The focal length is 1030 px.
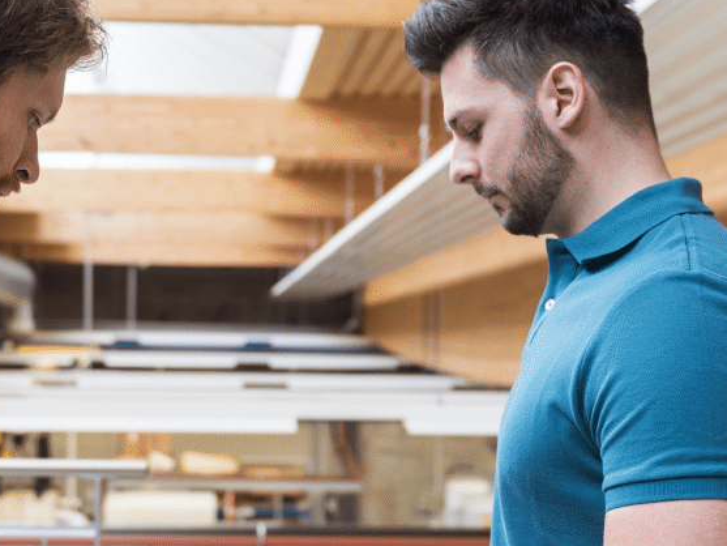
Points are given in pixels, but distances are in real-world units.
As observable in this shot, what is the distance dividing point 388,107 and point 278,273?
1.47 meters

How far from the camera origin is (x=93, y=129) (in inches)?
142

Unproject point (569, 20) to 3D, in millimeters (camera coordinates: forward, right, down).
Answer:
(1111, 202, -250)

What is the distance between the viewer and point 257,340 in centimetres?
528

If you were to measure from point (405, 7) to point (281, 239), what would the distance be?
4.29 meters

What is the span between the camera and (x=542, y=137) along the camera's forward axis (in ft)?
3.64

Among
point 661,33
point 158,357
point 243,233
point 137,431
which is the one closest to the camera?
point 661,33

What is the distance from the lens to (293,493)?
4.27m

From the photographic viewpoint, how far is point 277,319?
541 centimetres

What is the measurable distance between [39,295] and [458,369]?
228 centimetres

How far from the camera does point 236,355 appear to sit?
5211mm

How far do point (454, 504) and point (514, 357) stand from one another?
0.68m

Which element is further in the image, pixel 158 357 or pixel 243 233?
pixel 243 233

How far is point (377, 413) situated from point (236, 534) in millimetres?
790

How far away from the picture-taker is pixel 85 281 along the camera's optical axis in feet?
17.6

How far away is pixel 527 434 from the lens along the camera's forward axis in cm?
102

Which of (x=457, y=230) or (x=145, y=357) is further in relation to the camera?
(x=145, y=357)

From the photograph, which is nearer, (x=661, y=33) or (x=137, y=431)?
(x=661, y=33)

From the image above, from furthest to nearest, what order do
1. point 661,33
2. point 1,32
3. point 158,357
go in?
1. point 158,357
2. point 661,33
3. point 1,32

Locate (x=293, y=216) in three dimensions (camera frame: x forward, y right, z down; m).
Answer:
(6.93, -0.48, -0.37)

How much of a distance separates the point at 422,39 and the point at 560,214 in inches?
9.5

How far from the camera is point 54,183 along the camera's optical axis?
16.8 ft

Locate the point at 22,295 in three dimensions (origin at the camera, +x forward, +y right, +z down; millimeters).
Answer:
(5390, -1833, 114)
